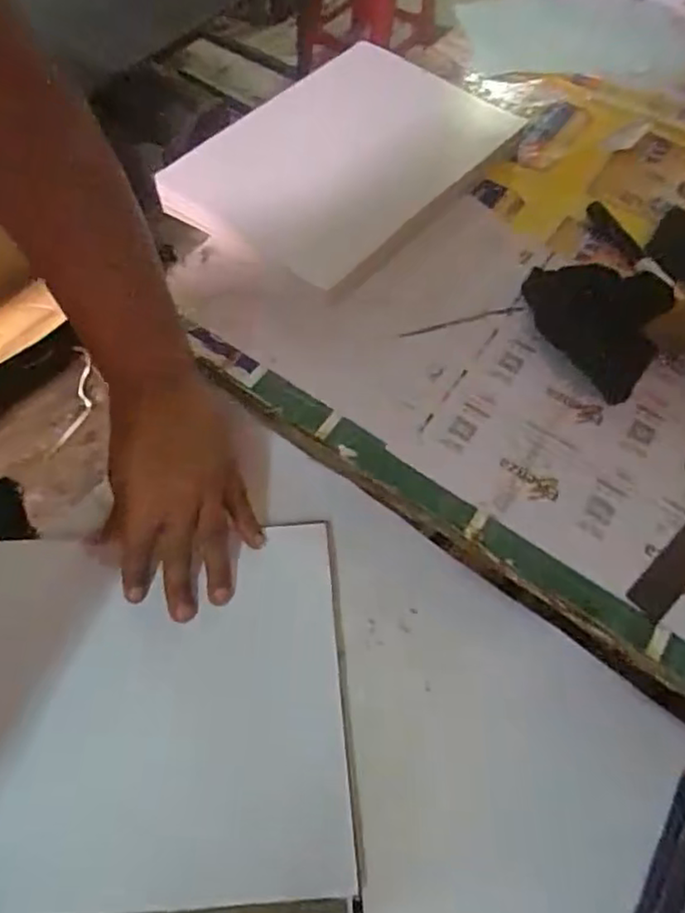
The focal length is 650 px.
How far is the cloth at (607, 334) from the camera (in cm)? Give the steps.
Edges: (521, 297), (675, 297)
True size ≈ 12.1 cm
Size in the image = 675 − 521 = 154 px
Depth = focal length × true size ÷ size in the image = 650 × 12.1 ÷ 154 = 51.1 cm
